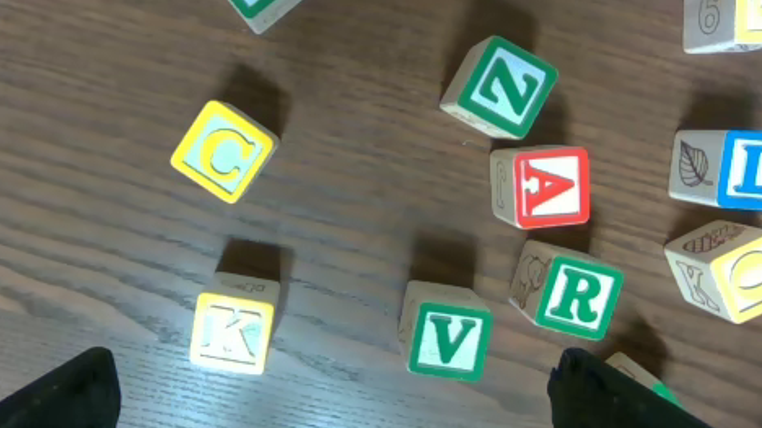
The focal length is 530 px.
To stop the light-wood cube at <726, 259> from being pushed sideways into the yellow-faced cube at <227, 145>, which side of the light-wood cube at <726, 259> should a stopper go on, left or right, as the camera sees it?
left
If a pointer landed on the yellow-faced cube at <227, 145> when it was meant for the light-wood cube at <726, 259>, which direction would correct it, left or right?
right
Scrolling through this picture from its upper end, which of the yellow-faced cube at <227, 145> or the light-wood cube at <726, 259> do you come across first?
the yellow-faced cube
